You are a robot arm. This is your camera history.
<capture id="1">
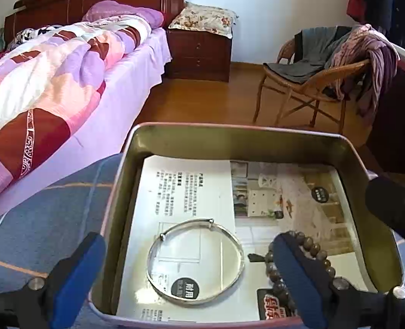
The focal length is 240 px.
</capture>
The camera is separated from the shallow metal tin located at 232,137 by twenty centimetres.
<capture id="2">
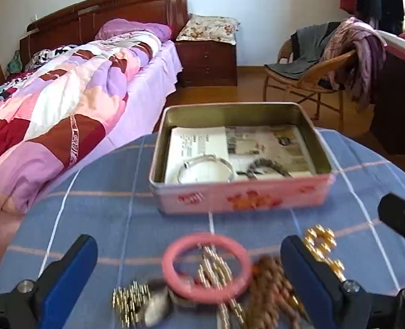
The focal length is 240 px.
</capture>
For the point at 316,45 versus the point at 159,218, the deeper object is the point at 316,45.
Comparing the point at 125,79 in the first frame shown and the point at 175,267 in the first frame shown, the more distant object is the point at 125,79 in the first frame shown.
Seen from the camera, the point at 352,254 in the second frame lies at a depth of nineteen centimetres.
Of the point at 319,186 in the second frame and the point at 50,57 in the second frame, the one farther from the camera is the point at 50,57 in the second frame.
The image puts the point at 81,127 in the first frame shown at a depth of sixty-one centimetres.
